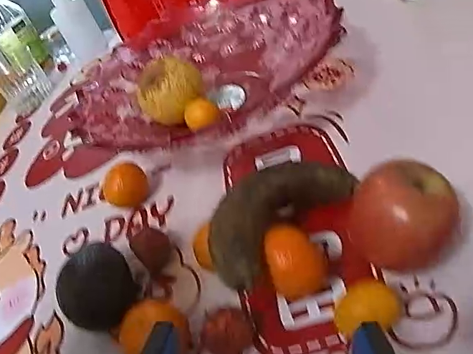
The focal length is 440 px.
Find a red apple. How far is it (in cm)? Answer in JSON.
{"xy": [403, 214], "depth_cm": 22.6}
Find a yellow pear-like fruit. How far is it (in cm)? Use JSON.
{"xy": [170, 89], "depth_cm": 39.0}
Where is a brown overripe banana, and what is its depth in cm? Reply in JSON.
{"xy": [265, 202], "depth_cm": 26.7}
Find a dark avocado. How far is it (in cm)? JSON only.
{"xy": [97, 286], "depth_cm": 27.1}
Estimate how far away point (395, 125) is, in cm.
34.4
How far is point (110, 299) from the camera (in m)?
0.271
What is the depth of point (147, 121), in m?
0.428
